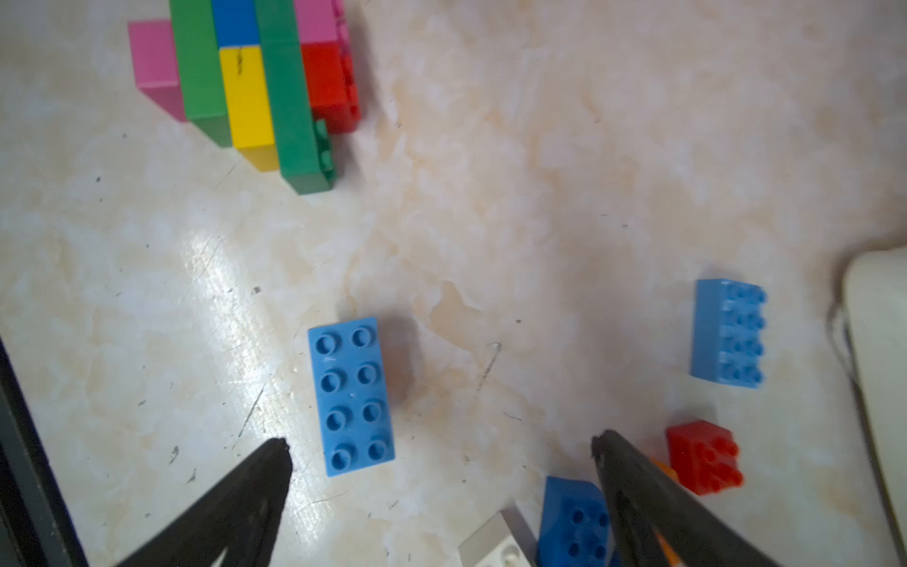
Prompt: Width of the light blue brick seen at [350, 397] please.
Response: 3.1 cm.

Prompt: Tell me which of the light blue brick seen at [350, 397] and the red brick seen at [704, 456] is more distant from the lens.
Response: The red brick.

